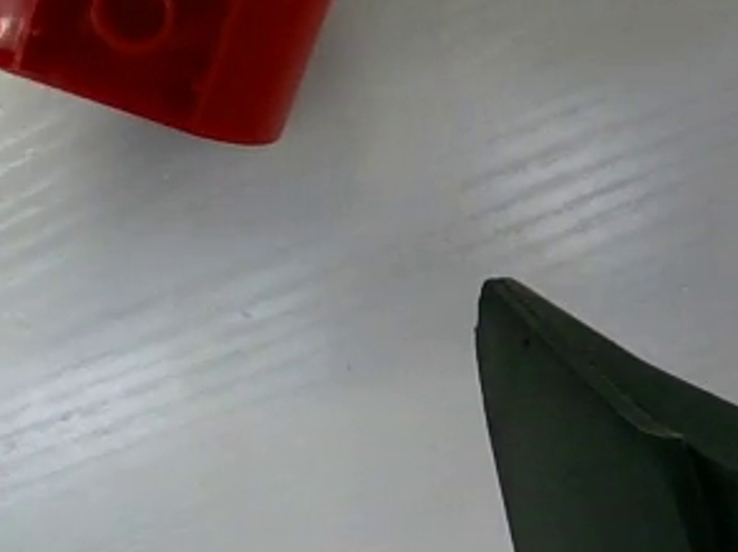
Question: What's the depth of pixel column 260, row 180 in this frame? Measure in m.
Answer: About 0.187 meters

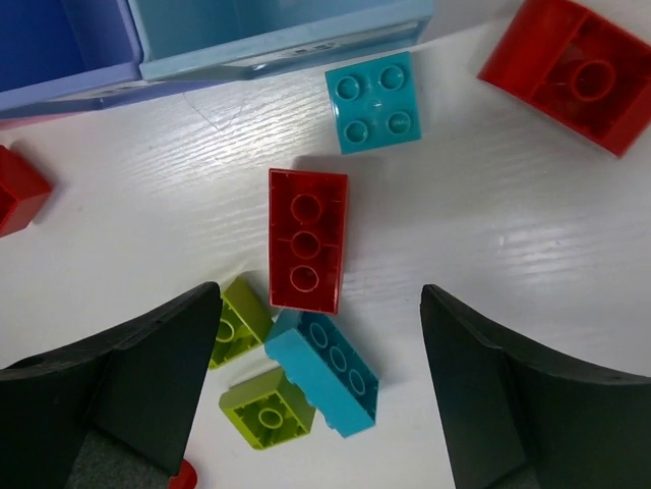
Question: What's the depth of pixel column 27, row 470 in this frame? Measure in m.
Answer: About 0.062 meters

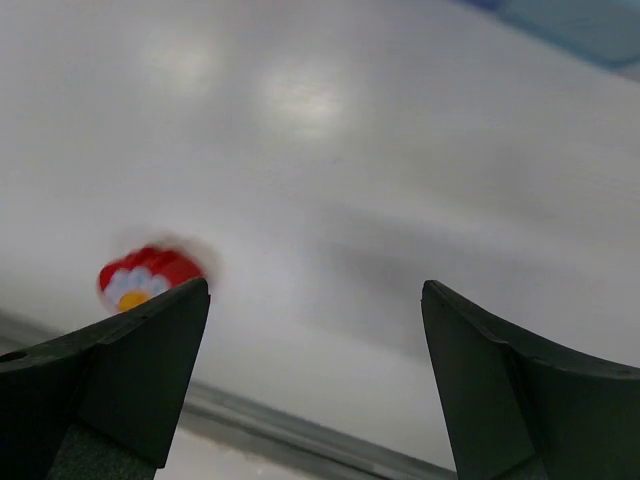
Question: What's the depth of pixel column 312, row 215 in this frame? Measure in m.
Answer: About 0.261 meters

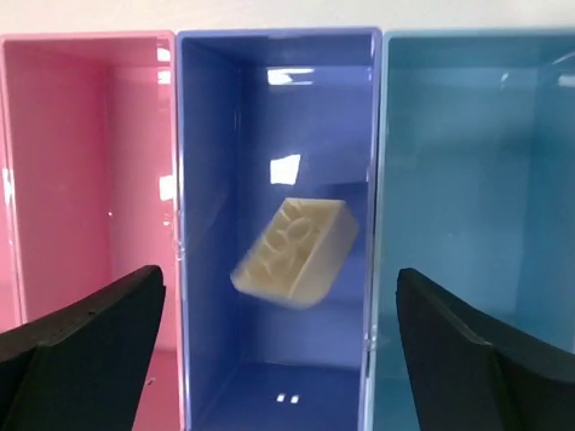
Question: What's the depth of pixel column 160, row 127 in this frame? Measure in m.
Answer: About 0.251 meters

